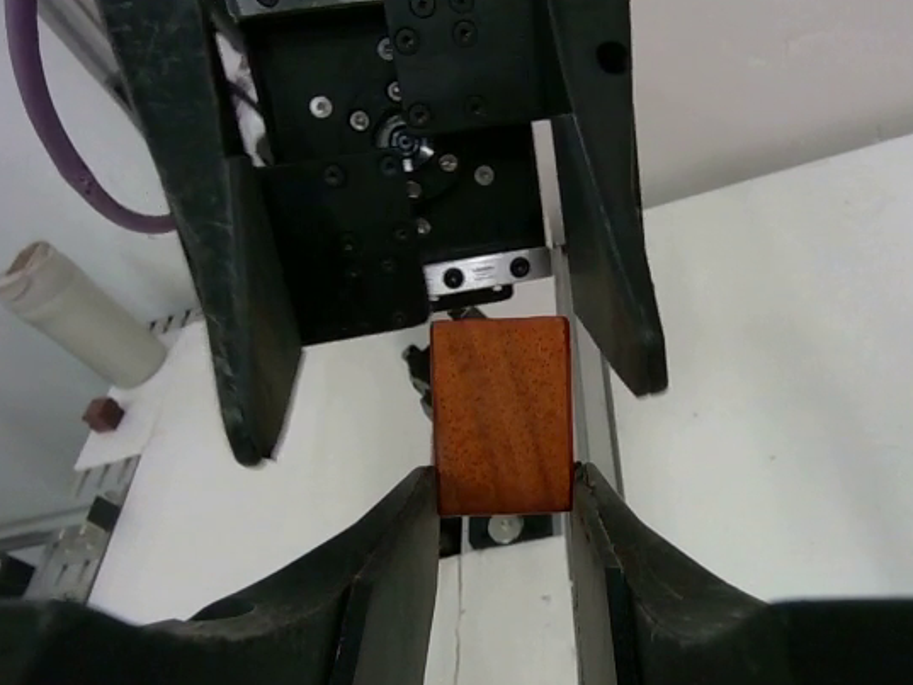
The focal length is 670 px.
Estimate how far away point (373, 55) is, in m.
0.18
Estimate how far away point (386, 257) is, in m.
0.19
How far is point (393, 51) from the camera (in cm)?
16.8
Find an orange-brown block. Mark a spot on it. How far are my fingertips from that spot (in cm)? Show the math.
Where the fingertips would meet: at (508, 474), depth ≈ 14.9 cm
Orange-brown block: at (500, 373), depth ≈ 14.4 cm
Ahead = object depth - fingertip depth = 14.4 - 14.9 = -0.5 cm
Right of the fingertips ≈ -0.2 cm
Down from the fingertips ≈ -2.2 cm
Distance = √(ahead² + right² + down²) = √((-0.5)² + (-0.2)² + (-2.2)²) = 2.3 cm
